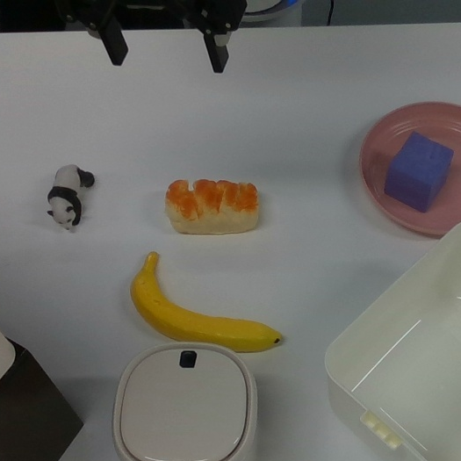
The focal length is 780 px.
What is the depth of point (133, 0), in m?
0.596
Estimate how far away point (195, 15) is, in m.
0.592
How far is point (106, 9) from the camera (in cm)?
60.4
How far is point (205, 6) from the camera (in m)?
0.609
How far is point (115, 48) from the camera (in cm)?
65.4
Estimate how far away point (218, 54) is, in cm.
62.9
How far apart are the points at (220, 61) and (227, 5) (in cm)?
6.3
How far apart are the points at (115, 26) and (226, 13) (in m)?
0.119
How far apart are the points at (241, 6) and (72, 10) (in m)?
0.137
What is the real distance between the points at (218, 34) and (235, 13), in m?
0.023
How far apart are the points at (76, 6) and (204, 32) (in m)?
0.110
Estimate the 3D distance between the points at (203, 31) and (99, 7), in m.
0.082
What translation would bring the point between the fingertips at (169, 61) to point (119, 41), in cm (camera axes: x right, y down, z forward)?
-4.2, -1.6, 0.0
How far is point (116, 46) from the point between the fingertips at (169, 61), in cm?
4.6
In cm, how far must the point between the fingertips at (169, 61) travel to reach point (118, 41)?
4.6
